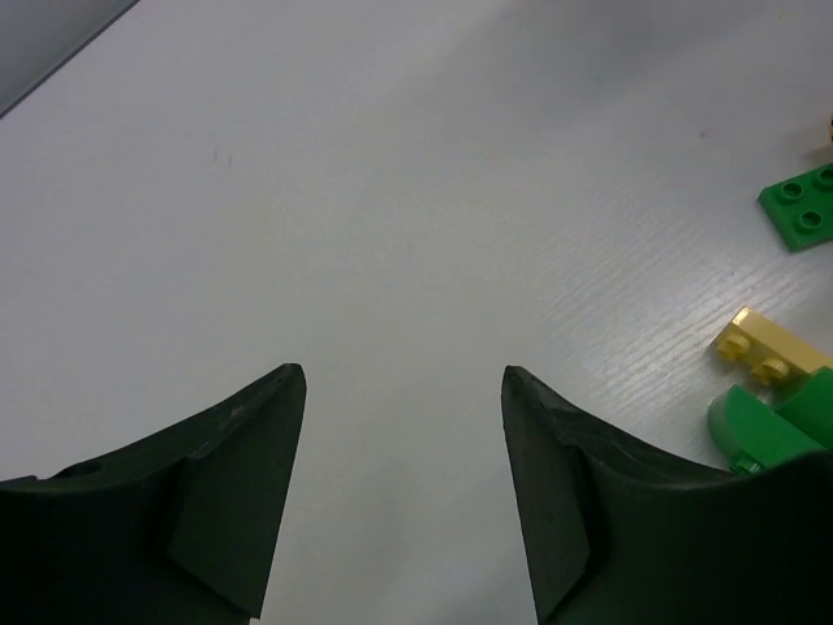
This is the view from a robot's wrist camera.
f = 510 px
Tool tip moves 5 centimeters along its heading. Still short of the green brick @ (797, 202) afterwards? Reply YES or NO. YES.
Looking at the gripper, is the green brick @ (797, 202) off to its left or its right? Right.
